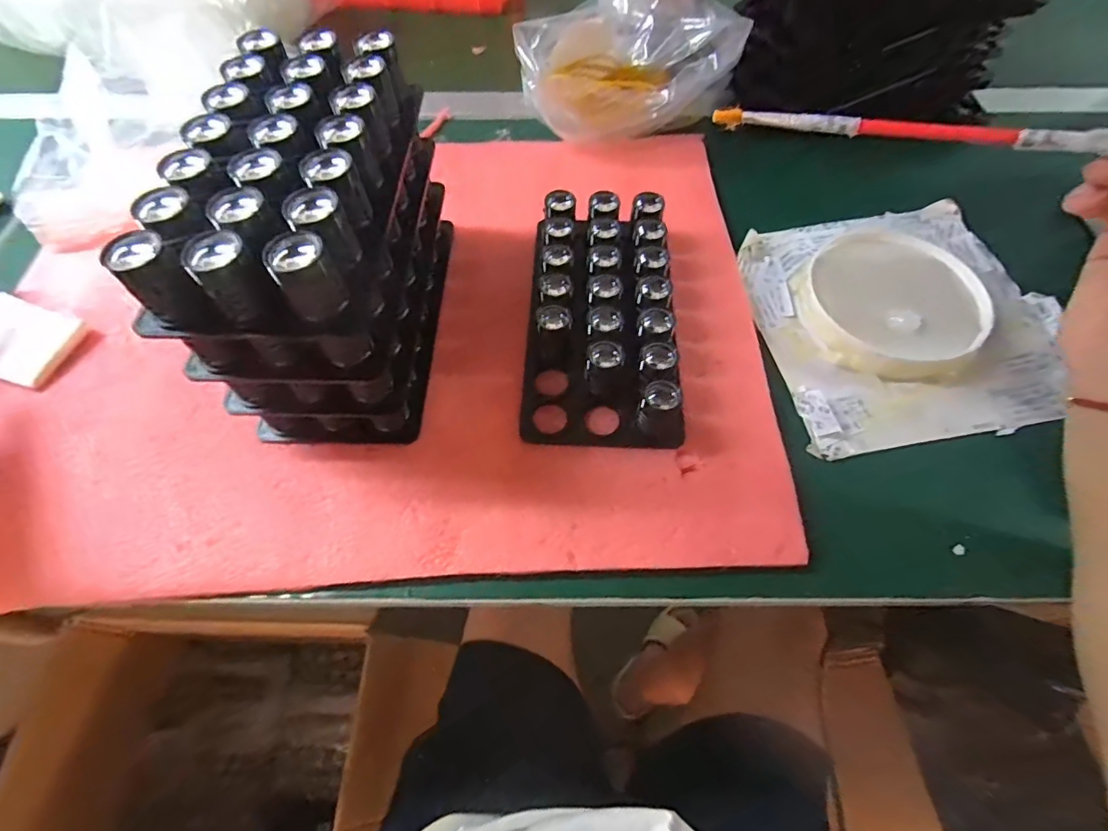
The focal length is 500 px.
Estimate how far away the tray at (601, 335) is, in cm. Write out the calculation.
Opposite edges: (606, 191), (601, 446)
Physical span ≈ 16.9 cm
Span in the image = √((606 − 601)² + (446 − 191)²) = 255 px
Depth = focal length × physical span / span in the image = 500 × 16.9 / 255 = 33.1 cm
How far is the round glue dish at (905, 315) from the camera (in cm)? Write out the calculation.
Opposite edges: (794, 305), (994, 305)
Physical span ≈ 14.3 cm
Span in the image = 994 − 794 = 200 px
Depth = focal length × physical span / span in the image = 500 × 14.3 / 200 = 35.8 cm
